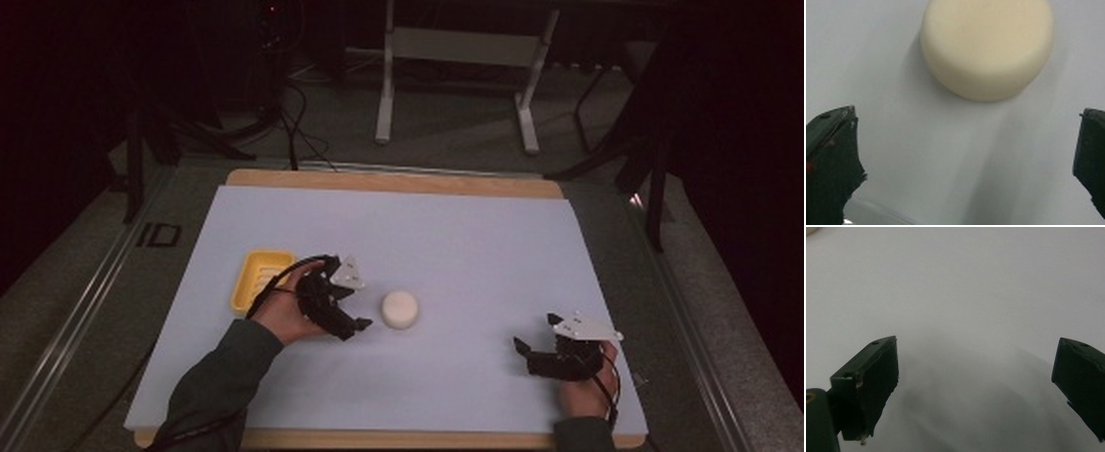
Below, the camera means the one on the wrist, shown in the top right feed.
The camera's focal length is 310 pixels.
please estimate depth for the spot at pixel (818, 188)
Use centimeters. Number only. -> 7.0
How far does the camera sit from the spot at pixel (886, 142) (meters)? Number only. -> 0.172
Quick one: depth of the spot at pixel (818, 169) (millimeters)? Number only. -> 70
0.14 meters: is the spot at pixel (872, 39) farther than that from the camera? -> yep
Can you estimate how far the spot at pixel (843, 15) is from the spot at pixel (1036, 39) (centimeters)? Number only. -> 13.2
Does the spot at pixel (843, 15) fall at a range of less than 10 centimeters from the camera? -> nope
